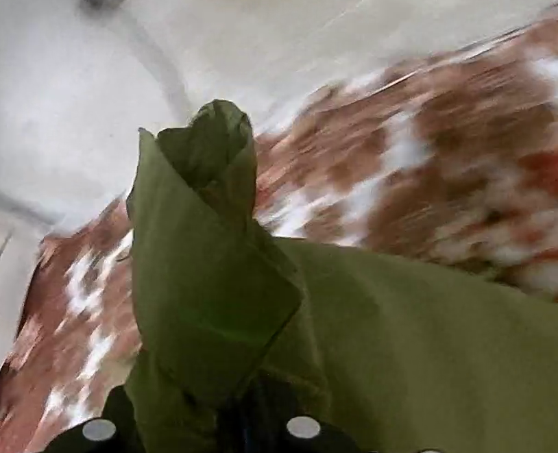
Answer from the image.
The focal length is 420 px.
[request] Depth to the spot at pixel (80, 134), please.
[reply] Maybe 822 mm.
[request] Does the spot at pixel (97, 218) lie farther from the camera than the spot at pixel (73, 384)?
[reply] Yes.
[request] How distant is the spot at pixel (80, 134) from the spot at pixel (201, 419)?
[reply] 877 mm or so.
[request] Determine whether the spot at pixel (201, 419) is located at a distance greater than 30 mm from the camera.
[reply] Yes.
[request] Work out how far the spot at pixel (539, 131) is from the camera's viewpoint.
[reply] About 429 mm.
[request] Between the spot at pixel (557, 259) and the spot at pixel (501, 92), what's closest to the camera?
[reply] the spot at pixel (557, 259)
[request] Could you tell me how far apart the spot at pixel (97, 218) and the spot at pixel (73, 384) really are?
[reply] They're about 422 mm apart.
